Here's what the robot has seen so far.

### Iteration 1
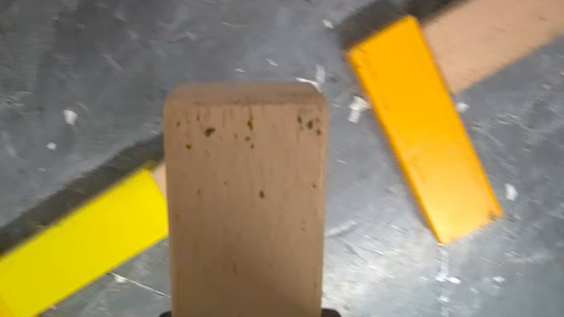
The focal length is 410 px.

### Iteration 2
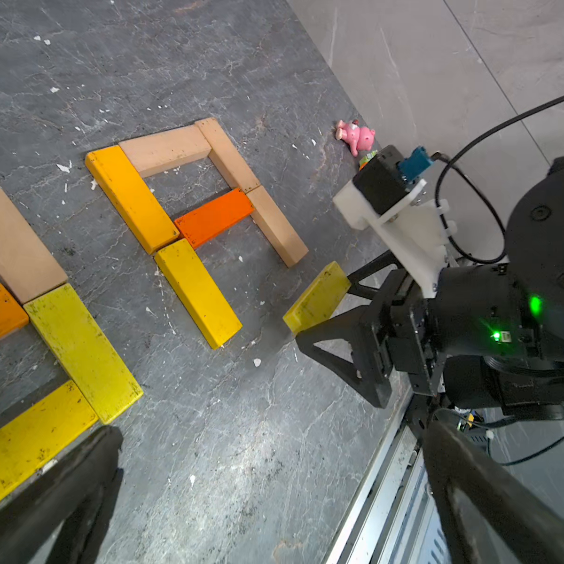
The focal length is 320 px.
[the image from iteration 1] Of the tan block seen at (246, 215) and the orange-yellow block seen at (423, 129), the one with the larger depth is the orange-yellow block.
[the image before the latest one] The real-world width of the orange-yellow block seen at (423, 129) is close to 3.0 centimeters.
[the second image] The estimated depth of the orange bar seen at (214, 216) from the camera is 30.6 centimeters.
